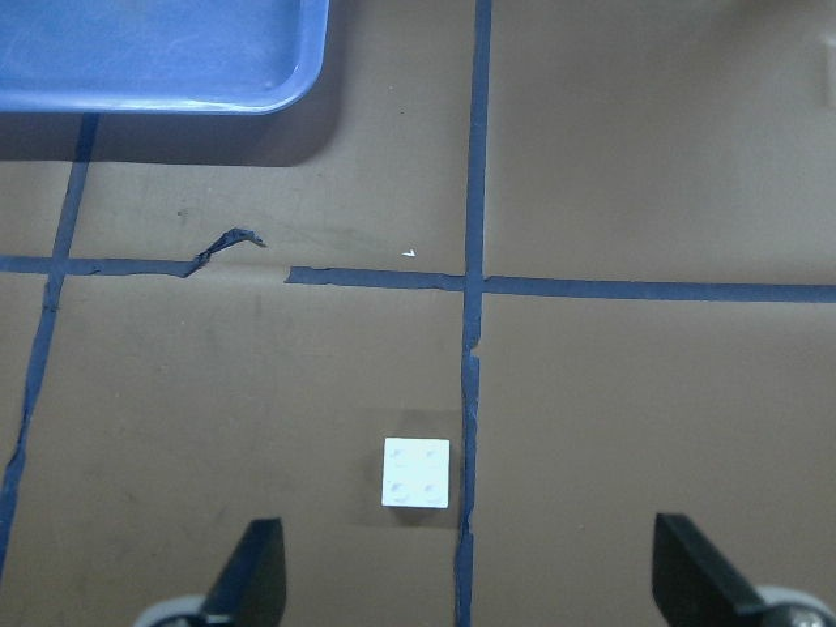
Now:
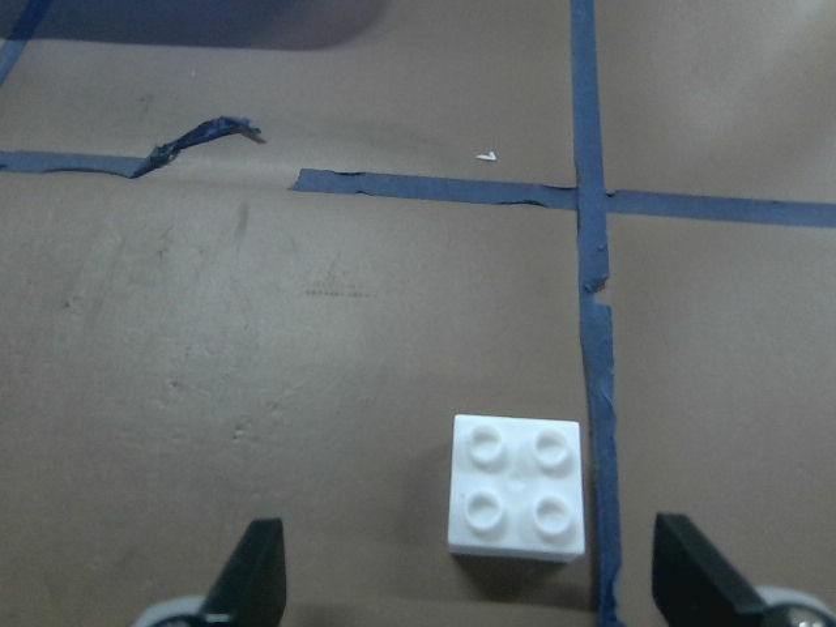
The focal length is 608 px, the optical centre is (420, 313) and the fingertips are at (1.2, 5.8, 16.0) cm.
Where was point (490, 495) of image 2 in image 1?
[402, 481]
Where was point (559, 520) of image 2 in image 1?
[435, 493]
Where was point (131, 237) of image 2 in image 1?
[188, 321]
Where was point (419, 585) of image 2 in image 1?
[369, 520]
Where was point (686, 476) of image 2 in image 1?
[513, 457]
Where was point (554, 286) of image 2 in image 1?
[447, 346]
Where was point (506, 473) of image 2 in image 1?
[410, 470]
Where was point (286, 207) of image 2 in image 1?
[283, 295]
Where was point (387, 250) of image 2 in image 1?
[346, 324]
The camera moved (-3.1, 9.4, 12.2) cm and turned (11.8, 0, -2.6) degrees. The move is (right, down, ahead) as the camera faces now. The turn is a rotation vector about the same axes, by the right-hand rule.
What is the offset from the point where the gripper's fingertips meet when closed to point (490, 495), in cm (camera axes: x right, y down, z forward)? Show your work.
In image 1: (402, 481)
Lens distortion: small
Without the rotation = (402, 481) rotated by (-11.8, 0, 2.6) degrees = (389, 625)
Disparity in y = 625 - 495 = 130 px
Pixels from centre = 625 - 313 = 312 px
Depth = (focal length * move down - pixels from centre * move ahead) / disparity = (608 * 9.4 - 312 * 12.2) / 130 = (5715.2 - 3806.4) / 130 = 1908.8 / 130 = 14.7 cm
Right of the camera = (x - centre x) * depth / focal length = (490 - 420) * 14.7 / 608 = 1.7 cm
Down from the camera = (y - centre y) * depth / focal length = (495 - 313) * 14.7 / 608 = 4.4 cm
Offset = (right, down, depth) - fingertips = (1.7, 4.4, 14.7) - (1.2, 5.8, 16.0) = (0.5, -1.4, -1.3) cm
Would the fingertips close on that exact spot? maybe
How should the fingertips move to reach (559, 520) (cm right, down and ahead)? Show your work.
In image 1: (435, 493)
Lens distortion: small
Without the rotation = (435, 493) rotated by (-11.8, 0, 2.6) degrees = (424, 641)
Disparity in x = 424 - 559 = -135 px
Pixels from centre = 424 - 420 = 4 px
Depth = (focal length * move right - pixels from centre * move ahead) / disparity = (608 * (-3.1) - 4 * 12.2) / (-135) = (-1884.8 - 48.8) / (-135) = -1933.6 / (-135) = 14.3 cm
Right of the camera = (x - centre x) * depth / focal length = (559 - 420) * 14.3 / 608 = 3.3 cm
Down from the camera = (y - centre y) * depth / focal length = (520 - 313) * 14.3 / 608 = 4.9 cm
Offset = (right, down, depth) - fingertips = (3.3, 4.9, 14.3) - (1.2, 5.8, 16.0) = (2.1, -0.9, -1.7) cm
Would the fingertips close on that exact spot? maybe
